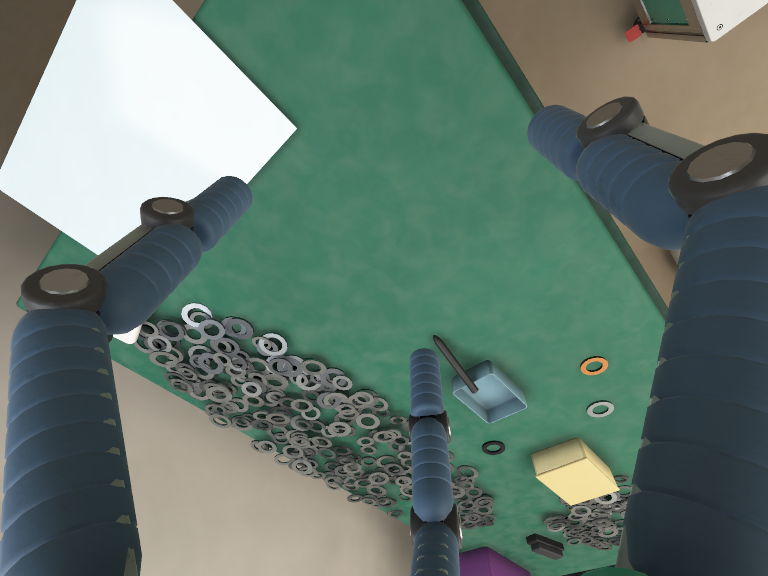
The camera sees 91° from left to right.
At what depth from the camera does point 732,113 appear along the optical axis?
3.730ft

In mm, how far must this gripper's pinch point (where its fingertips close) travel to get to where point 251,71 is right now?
449

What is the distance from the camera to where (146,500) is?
1.086 m

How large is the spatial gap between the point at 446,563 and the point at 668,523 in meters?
0.100

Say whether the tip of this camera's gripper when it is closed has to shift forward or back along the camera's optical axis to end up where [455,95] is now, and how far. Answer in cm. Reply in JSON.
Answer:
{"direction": "forward", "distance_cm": 32.3}

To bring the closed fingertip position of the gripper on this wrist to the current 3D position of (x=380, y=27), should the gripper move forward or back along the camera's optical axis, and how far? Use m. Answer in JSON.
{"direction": "forward", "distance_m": 0.284}

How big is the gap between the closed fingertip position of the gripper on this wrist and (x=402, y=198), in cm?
42.7

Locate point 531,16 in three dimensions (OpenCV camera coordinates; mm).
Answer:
(404, -744, 1026)

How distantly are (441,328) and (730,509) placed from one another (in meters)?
0.697

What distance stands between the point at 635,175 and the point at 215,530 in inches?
58.00

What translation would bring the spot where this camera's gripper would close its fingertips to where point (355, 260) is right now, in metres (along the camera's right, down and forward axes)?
(-0.056, -0.027, 0.480)

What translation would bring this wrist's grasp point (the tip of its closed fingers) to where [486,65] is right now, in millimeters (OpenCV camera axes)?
(121, -257, 301)

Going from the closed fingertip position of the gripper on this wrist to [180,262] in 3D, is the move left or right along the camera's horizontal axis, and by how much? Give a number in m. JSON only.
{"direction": "left", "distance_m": 0.065}

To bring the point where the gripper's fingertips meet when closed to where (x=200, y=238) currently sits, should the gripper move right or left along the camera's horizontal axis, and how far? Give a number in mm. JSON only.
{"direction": "left", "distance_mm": 68}

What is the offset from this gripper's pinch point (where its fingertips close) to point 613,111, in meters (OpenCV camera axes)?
(0.051, -0.024, -0.072)

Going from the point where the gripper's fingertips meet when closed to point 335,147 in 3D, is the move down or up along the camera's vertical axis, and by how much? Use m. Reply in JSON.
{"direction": "up", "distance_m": 0.181}

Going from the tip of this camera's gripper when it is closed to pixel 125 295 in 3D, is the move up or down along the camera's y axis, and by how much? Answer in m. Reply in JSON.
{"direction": "down", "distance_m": 0.022}

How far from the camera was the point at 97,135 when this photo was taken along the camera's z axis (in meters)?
0.537

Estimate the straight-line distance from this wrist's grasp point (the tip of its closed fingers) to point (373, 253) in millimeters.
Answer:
472

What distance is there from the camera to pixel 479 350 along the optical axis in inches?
29.76
